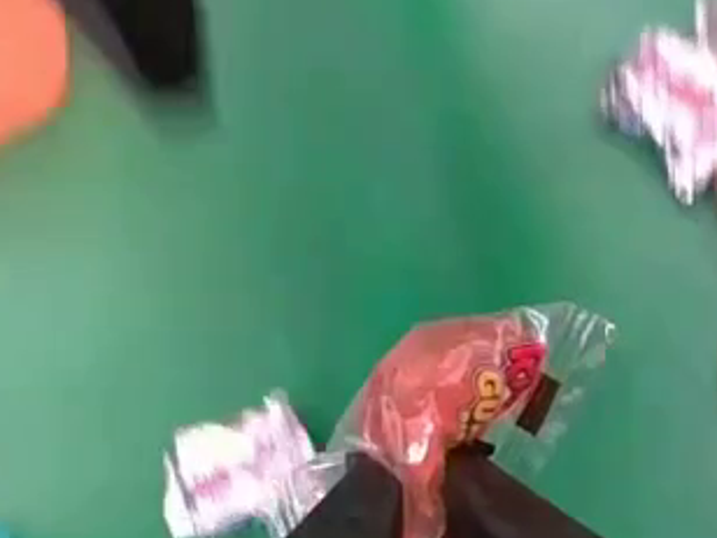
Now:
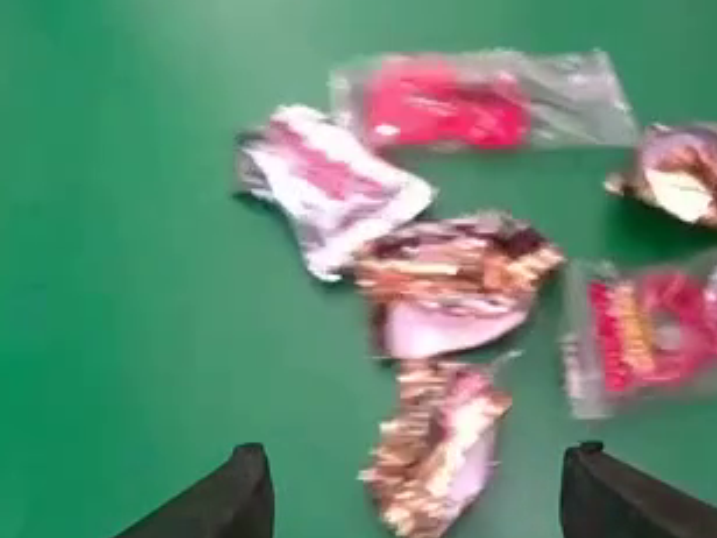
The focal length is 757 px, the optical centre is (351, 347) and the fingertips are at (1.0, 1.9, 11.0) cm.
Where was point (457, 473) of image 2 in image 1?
out of view
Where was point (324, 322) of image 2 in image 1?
[684, 230]
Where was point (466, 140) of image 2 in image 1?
out of view
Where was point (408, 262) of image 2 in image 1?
out of view
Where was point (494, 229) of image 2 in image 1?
out of view
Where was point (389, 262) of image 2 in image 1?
out of view
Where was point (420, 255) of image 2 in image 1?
out of view
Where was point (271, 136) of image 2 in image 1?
[634, 62]
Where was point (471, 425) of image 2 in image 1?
out of view
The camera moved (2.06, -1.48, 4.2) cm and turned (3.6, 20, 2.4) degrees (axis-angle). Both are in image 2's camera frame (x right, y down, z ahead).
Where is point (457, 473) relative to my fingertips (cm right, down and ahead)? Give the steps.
In image 1: out of view, so can't triangulate
Estimated depth ~ 15.0 cm
Right of the camera = (x - centre x) * depth / focal length = (457 - 351) * 15.0 / 757 = 2.1 cm
Down from the camera = (y - centre y) * depth / focal length = (473 - 347) * 15.0 / 757 = 2.5 cm
From the fingertips = (right, down, depth) - fingertips = (2.1, 2.5, 15.0) - (1.0, 1.9, 11.0) = (1.1, 0.6, 4.0) cm
Between the fingers? no
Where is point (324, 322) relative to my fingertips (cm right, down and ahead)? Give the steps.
In image 1: (684, 230)
Lens distortion: small
Without the rotation = (684, 230) rotated by (-3.6, -20, -2.4) degrees = (396, 279)
Parallax in x = 396 - 324 = 72 px
Pixels from centre = 396 - 351 = 45 px
Depth = (focal length * move right - pixels from centre * move ahead) / parallax = (757 * 2.06 - 45 * 4.2) / 72 = (1559.42 - 189) / 72 = 1370.42 / 72 = 19.0 cm
Right of the camera = (x - centre x) * depth / focal length = (324 - 351) * 19.0 / 757 = -0.7 cm
Down from the camera = (y - centre y) * depth / focal length = (322 - 347) * 19.0 / 757 = -0.6 cm
From the fingertips = (right, down, depth) - fingertips = (-0.7, -0.6, 19.0) - (1.0, 1.9, 11.0) = (-1.7, -2.5, 8.0) cm
Between the fingers? no
